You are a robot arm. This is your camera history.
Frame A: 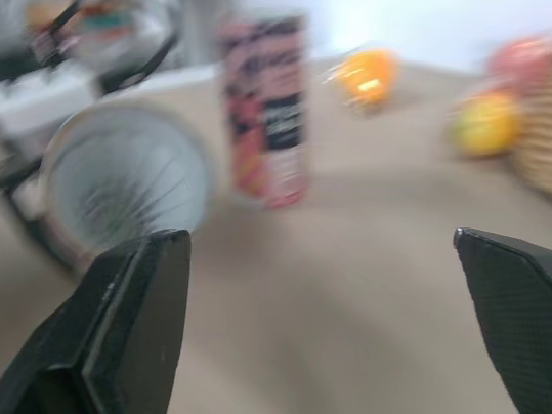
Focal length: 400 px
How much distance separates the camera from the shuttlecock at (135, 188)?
~0.192 m
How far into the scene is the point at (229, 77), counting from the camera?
~0.303 m
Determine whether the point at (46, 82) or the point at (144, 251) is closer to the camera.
the point at (144, 251)
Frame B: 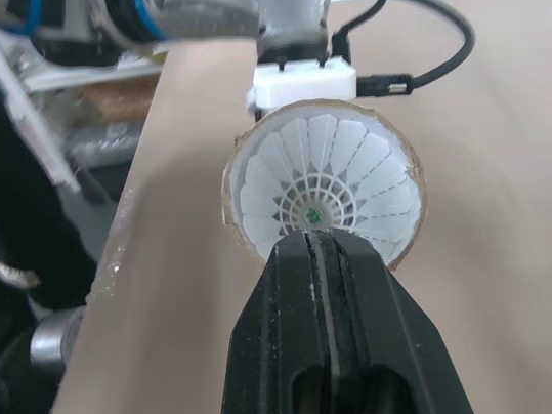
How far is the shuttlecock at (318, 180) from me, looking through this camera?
~0.189 m
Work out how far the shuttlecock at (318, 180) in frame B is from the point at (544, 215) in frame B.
~0.207 m
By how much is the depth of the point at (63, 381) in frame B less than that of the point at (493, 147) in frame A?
0.120 m
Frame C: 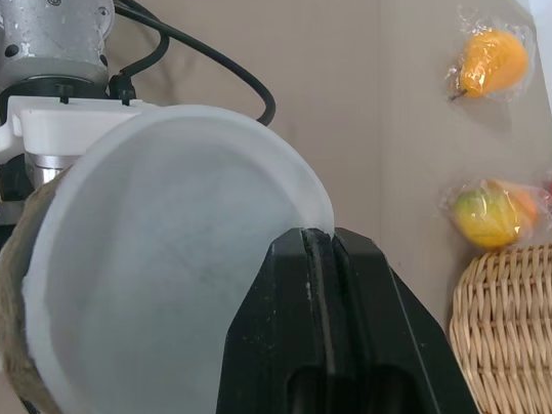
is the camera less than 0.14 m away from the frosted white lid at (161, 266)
yes
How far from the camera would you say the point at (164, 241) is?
~0.101 m
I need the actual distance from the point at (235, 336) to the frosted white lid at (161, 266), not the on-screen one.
~0.041 m
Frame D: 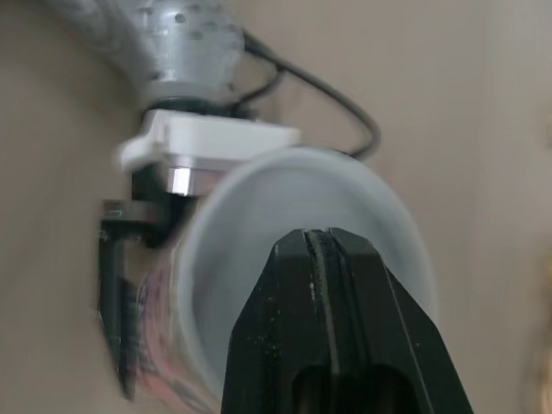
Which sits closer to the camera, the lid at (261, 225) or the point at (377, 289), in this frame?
the point at (377, 289)
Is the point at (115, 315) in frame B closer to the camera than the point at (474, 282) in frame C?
yes
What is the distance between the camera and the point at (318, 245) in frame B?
~0.078 m
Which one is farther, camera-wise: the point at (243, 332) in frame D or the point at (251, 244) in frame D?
the point at (251, 244) in frame D
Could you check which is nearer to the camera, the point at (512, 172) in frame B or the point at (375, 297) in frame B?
the point at (375, 297) in frame B
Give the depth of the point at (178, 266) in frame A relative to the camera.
~0.088 m
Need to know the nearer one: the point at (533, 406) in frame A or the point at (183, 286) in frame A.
the point at (533, 406) in frame A
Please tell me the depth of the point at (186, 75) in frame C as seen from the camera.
~0.277 m
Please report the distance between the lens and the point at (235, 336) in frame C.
~0.066 m
